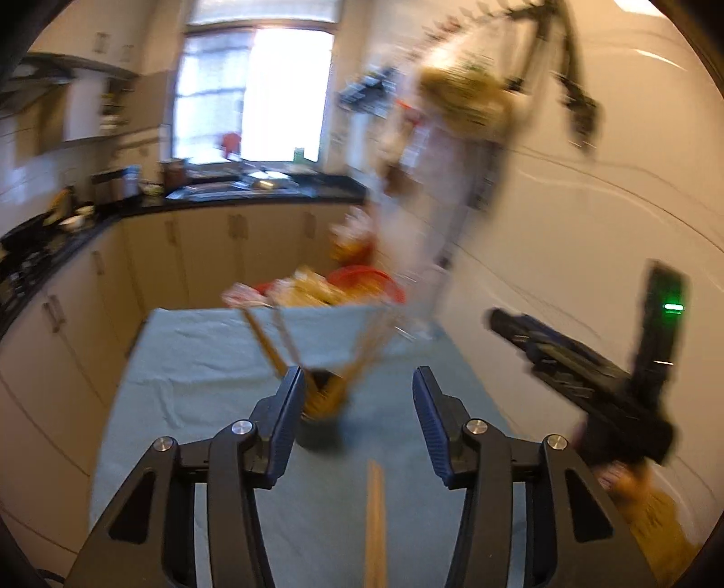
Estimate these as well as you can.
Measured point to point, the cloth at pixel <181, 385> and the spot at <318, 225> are 121.6 centimeters apart.
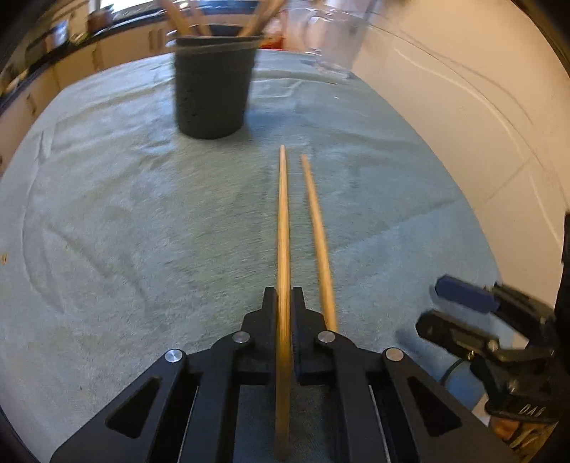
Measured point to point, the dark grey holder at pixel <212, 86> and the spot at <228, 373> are 17.7 centimeters apart.
